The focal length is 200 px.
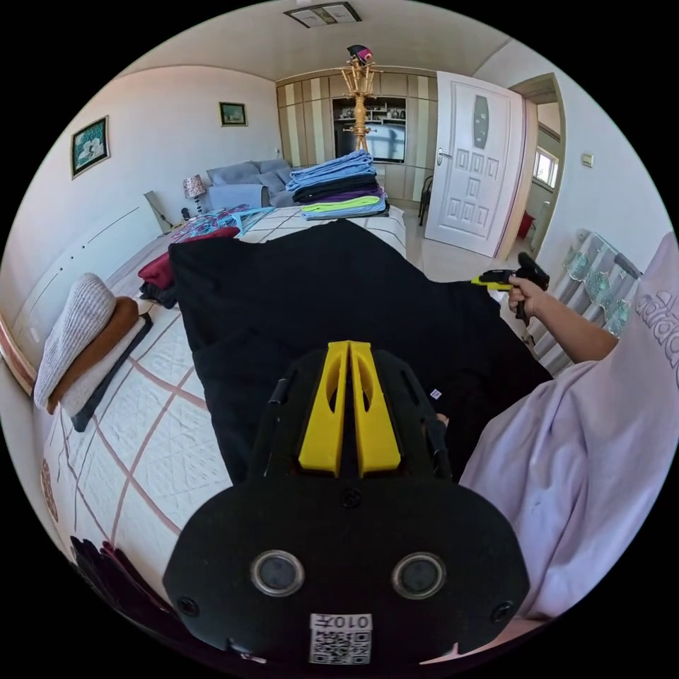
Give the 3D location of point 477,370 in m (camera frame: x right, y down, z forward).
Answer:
(0.279, 0.049, 0.352)

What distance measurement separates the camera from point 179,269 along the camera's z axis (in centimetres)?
46.9

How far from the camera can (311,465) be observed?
0.060 metres

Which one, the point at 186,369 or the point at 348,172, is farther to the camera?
the point at 348,172

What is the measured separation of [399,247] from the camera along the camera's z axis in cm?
73.6

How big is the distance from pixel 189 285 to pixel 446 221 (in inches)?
110.81

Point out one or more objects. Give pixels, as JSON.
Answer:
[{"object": "bed", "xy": [141, 438]}]

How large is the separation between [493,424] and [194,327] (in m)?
0.640

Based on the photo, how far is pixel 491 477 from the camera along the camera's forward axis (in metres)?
0.187

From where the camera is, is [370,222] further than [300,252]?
Yes

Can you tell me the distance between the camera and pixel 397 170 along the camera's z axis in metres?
2.896

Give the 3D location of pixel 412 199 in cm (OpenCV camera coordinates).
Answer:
(143.8, -296.5, 322.7)

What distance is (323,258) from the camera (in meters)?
0.583

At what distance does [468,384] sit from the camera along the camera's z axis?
33.4cm

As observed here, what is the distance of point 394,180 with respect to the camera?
3050 mm

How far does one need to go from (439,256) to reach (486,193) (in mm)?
1054

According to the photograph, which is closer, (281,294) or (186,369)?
(186,369)

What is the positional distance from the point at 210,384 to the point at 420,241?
2.804 meters
